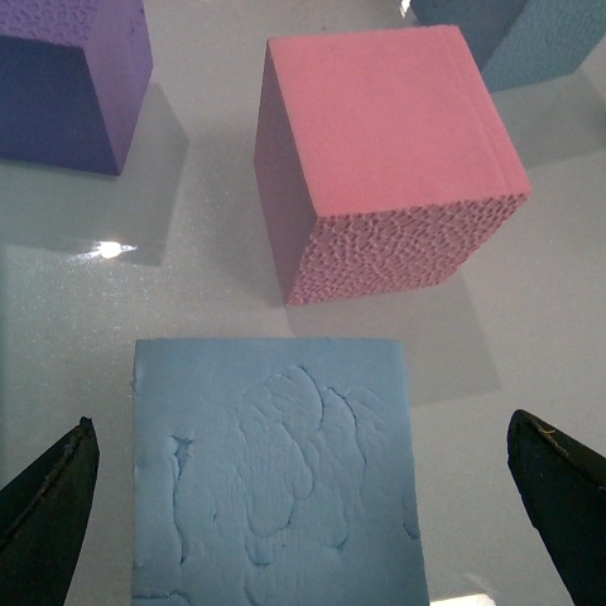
Say whether the purple cube is left of the gripper.
Answer:
yes
What's the approach-axis offset to the blue block located at (523, 41) from the fingertips? Round it.
Answer:
around 0.15 m
On which side, left or right, of the fingers is the blue block located at (523, 41)?
Answer:
right
In the end effector frame, what up/down move lines me up with the blue block located at (523, 41)? Round it.
Answer:
0.06 m up
